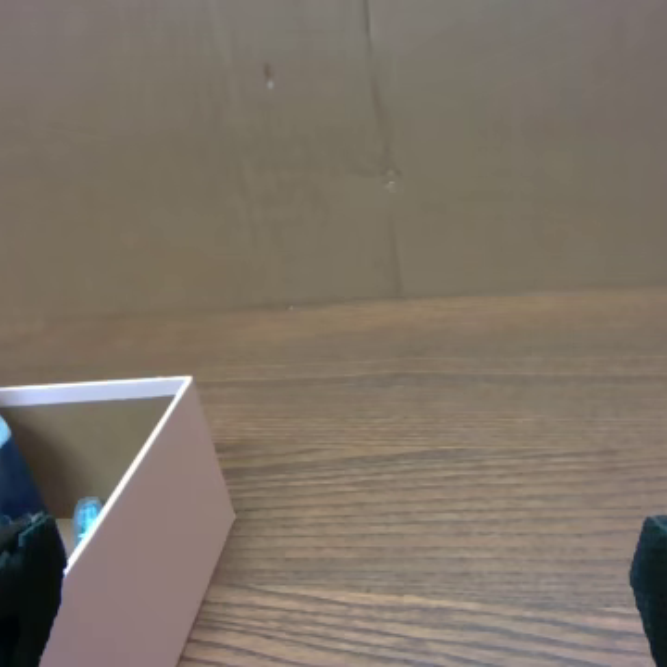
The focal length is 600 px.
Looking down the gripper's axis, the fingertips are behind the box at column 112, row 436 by 23 centimetres.
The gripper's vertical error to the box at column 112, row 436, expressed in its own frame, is 13 centimetres down.
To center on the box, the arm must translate left.
